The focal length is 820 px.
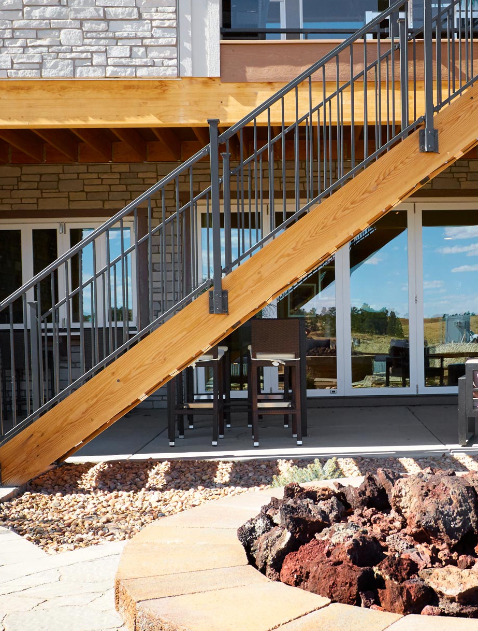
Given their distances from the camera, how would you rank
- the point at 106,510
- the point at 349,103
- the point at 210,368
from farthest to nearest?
the point at 210,368
the point at 349,103
the point at 106,510

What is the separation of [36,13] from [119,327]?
147 inches

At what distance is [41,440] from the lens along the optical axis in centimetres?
597

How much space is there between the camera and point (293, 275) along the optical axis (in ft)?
18.5

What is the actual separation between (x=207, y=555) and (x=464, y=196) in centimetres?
764

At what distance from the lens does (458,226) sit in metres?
9.38

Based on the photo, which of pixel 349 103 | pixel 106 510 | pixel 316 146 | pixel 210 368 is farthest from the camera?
pixel 210 368

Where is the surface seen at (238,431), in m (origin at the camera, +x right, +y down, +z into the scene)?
(0.01, 1.06, 7.66)

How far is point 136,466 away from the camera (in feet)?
20.6

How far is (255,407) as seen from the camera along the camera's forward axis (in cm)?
700

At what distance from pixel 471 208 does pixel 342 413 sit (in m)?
2.90

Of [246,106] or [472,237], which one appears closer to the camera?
[246,106]

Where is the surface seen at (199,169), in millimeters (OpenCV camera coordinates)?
(-438, -1689, 9446)

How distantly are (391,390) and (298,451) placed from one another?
3.27 metres

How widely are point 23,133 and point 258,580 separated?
660cm

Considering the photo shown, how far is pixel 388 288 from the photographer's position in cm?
938

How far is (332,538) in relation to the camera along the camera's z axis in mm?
2328

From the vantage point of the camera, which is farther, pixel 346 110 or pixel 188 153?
pixel 188 153

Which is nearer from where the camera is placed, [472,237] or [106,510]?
[106,510]

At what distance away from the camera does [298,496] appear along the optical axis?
278cm

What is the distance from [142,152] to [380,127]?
137 inches

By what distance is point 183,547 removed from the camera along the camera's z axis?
2.48 meters

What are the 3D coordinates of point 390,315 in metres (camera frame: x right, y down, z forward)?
(1.77, 0.00, 9.40)
